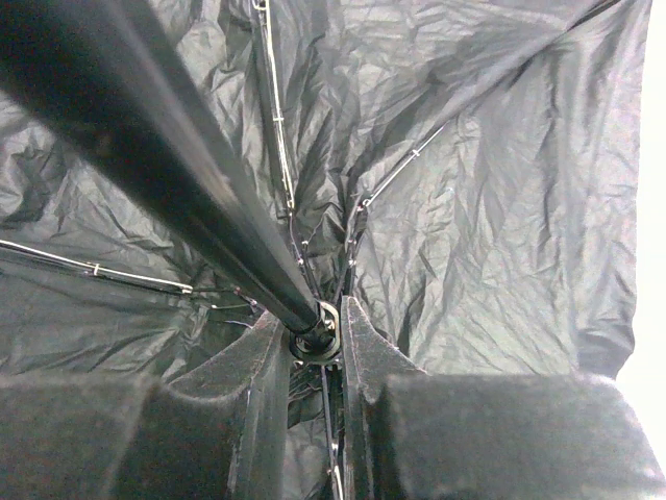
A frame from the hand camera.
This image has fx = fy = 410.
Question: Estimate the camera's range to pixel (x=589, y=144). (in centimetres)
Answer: 39.6 centimetres, roughly.

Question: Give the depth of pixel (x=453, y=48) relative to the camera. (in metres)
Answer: 0.353 metres or so.

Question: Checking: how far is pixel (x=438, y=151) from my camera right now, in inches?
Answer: I'd say 13.9 inches.

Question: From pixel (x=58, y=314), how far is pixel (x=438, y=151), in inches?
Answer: approx 11.9 inches

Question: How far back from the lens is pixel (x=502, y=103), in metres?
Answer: Somewhere near 0.385 metres.

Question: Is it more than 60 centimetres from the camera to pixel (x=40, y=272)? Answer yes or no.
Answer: No

